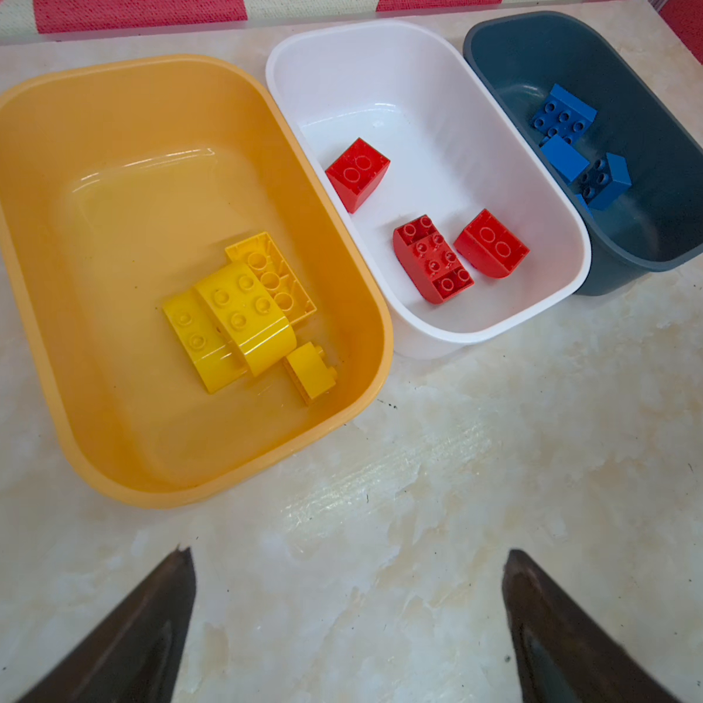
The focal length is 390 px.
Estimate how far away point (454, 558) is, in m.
0.243
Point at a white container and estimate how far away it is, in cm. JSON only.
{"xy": [377, 81], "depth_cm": 34.0}
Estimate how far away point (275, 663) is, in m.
0.207
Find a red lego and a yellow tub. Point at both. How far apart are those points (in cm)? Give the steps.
Red lego: pixel (358, 171), depth ≈ 30.2 cm
Yellow tub: pixel (139, 162), depth ≈ 28.7 cm
Difference in the image plane ≈ 16.0 cm
Depth difference = 30.2 − 28.7 = 1.5 cm
Total distance = √(difference in the image plane² + depth difference²) = √(16.0² + 1.5²) = 16.1 cm
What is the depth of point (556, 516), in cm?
26.5
